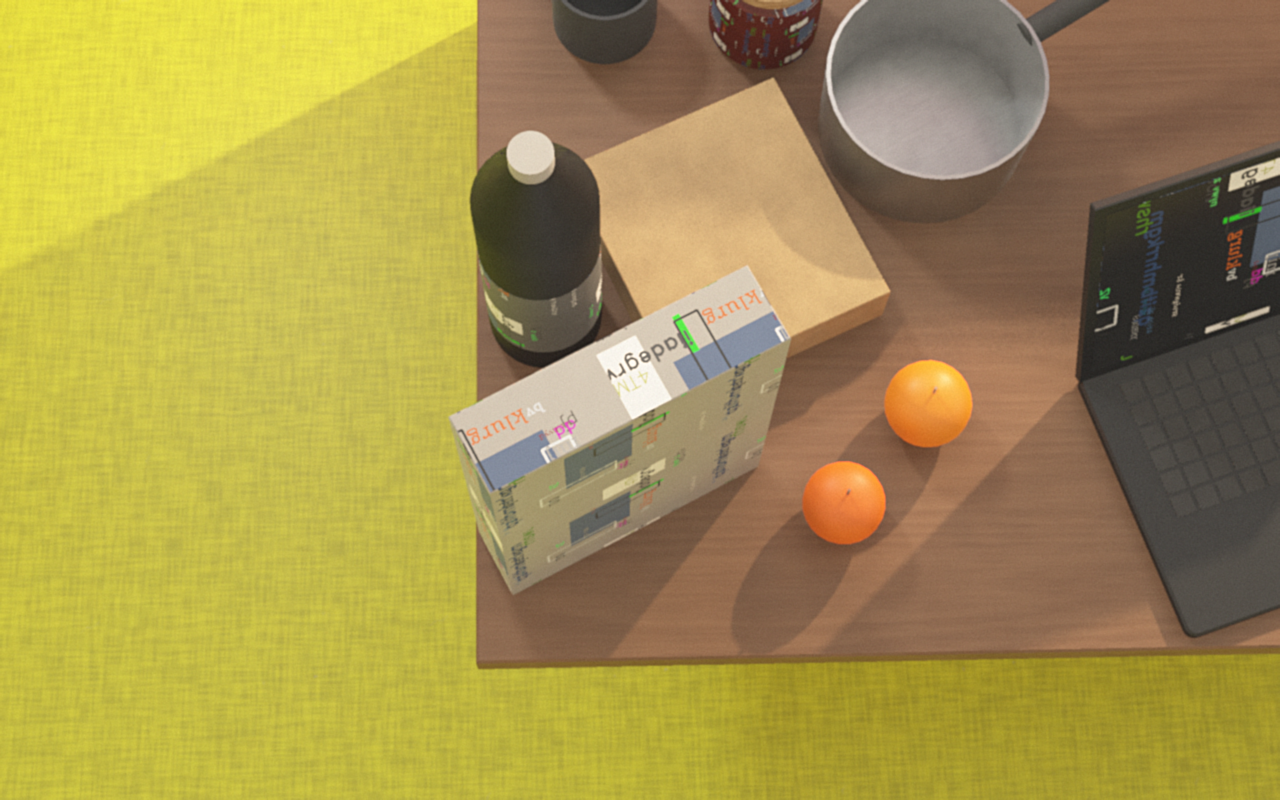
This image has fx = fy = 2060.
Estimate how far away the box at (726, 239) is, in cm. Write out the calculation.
True span ≈ 18.5 cm
Edge pixels: (616, 290), (834, 191)
Span in pixels = √((834 - 616)² + (290 - 191)²) = 239 px
Depth = focal length × true span / span in pixels = 2060 × 18.5 / 239 = 159.5 cm
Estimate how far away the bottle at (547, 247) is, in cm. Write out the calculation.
True span ≈ 8.5 cm
Edge pixels: (479, 259), (600, 238)
Span in pixels = √((600 - 479)² + (259 - 238)²) = 123 px
Depth = focal length × true span / span in pixels = 2060 × 8.5 / 123 = 142.4 cm
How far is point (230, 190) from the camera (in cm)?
232.2
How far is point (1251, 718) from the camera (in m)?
2.16
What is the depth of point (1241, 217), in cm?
149.6
